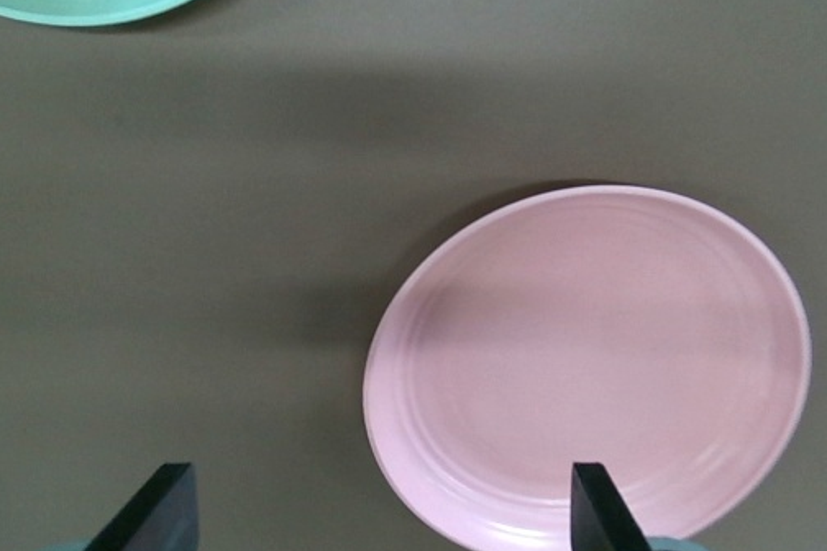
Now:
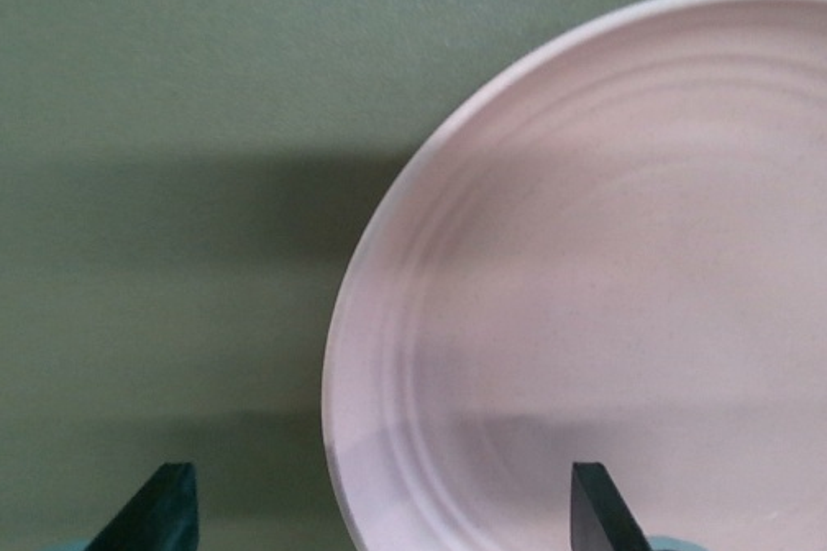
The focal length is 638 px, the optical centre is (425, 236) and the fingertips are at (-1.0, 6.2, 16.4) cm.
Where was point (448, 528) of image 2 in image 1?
[428, 453]
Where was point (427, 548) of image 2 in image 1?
[415, 463]
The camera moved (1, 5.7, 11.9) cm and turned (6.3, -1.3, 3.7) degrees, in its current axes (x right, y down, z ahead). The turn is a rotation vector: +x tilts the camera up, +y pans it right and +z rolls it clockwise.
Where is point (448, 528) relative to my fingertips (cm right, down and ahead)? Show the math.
Match in image 1: (428, 453)
Lens distortion: small
With the camera's turn undone = (428, 453) rotated by (-6.3, 1.3, -3.7) degrees = (460, 534)
Parallax in x = 460 − 448 = 12 px
Pixels from centre = 460 − 425 = 35 px
Depth = (focal length × move right − pixels from centre × move ahead) / parallax = (638 × 1 − 35 × 11.9) / 12 = (638 − 416.5) / 12 = 221.5 / 12 = 18.5 cm
Right of the camera = (x − centre x) × depth / focal length = (448 − 425) × 18.5 / 638 = 0.7 cm
Down from the camera = (y − centre y) × depth / focal length = (528 − 236) × 18.5 / 638 = 8.5 cm
From the fingertips = (right, down, depth) − fingertips = (0.7, 8.5, 18.5) − (-1.0, 6.2, 16.4) = (1.7, 2.3, 2.1) cm
Between the fingers? no
